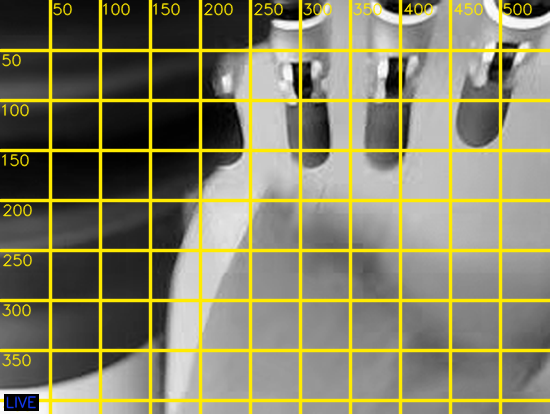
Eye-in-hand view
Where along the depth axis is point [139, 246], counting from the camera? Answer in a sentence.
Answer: The camera is separated from point [139, 246] by 6.3 centimeters.
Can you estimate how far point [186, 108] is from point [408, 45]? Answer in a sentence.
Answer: The segment joining point [408, 45] and point [186, 108] has a length of 10.4 centimeters.
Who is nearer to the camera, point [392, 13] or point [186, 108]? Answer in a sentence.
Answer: Between point [186, 108] and point [392, 13], the nearer to the camera turns out to be point [186, 108].
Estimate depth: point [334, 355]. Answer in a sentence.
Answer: From the lens, point [334, 355] is about 42.6 centimeters away.
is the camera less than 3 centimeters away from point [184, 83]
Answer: No
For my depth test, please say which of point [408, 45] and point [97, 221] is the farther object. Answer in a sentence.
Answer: Looking at point [408, 45] and point [97, 221], the one further back is point [408, 45].
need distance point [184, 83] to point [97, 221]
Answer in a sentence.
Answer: The actual distance between point [184, 83] and point [97, 221] is close to 1.8 centimeters.
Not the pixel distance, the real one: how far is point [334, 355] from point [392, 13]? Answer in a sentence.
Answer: Measured in 3D, the distance from point [334, 355] to point [392, 13] is 32.2 centimeters.
